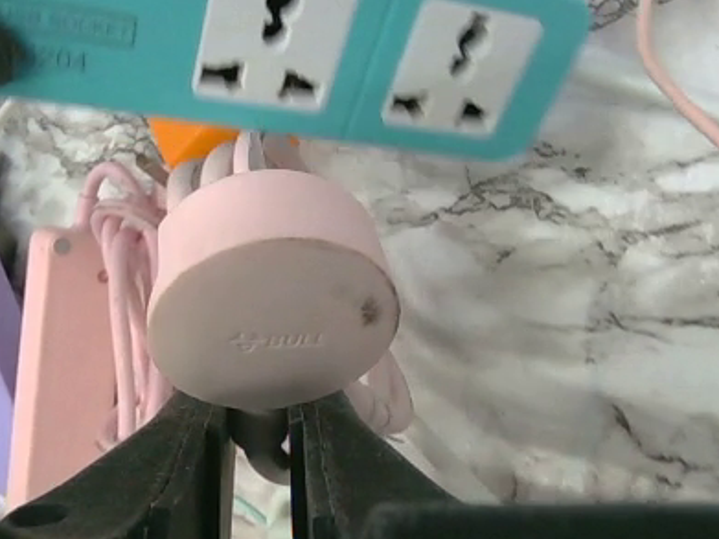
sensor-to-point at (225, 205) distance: 4 inches
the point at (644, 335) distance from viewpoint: 9 inches
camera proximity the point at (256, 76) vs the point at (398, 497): the point at (398, 497)
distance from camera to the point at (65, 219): 16 inches
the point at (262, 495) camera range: 12 inches
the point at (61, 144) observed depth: 16 inches
